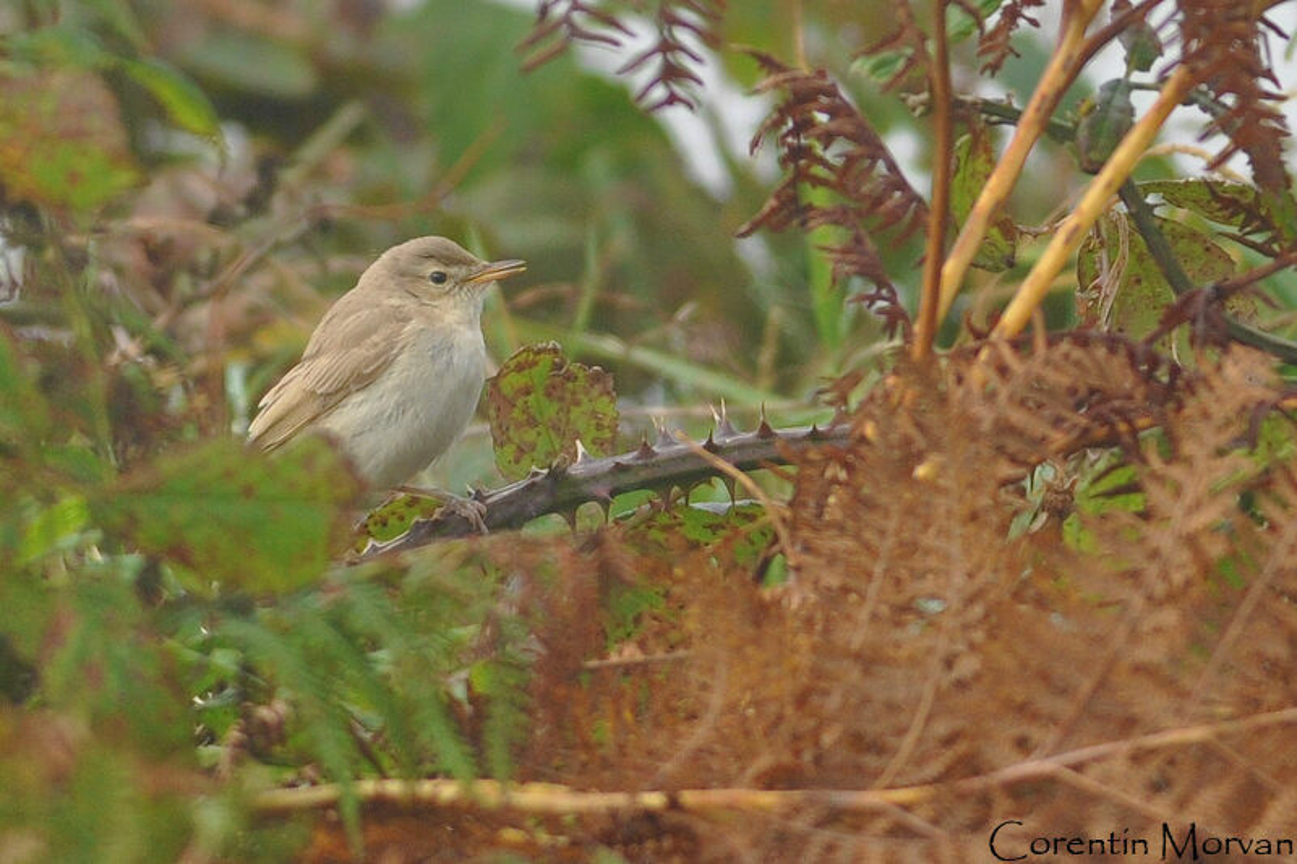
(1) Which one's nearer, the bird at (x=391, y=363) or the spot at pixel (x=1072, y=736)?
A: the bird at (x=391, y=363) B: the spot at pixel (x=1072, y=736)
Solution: B
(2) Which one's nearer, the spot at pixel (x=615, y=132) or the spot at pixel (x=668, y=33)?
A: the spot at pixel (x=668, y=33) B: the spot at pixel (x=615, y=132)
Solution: A
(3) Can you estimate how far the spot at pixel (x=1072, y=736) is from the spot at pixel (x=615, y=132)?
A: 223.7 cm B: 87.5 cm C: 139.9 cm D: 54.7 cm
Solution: D
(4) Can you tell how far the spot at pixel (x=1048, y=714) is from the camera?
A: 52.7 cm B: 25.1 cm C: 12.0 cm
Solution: B
